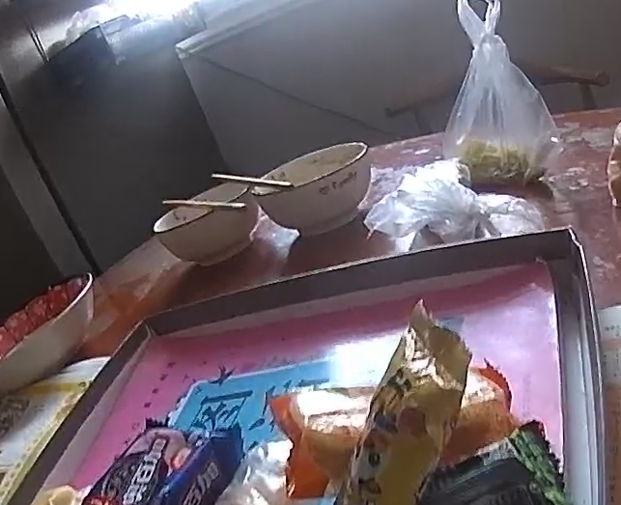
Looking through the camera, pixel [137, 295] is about 63.8 centimeters away.
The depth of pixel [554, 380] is 23.9 centimeters.
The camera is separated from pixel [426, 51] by 129.7 centimeters.
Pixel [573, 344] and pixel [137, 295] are 49.5 centimeters apart.
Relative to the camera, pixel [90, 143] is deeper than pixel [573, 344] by 87.3 centimeters.
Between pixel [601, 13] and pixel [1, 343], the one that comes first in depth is pixel [1, 343].
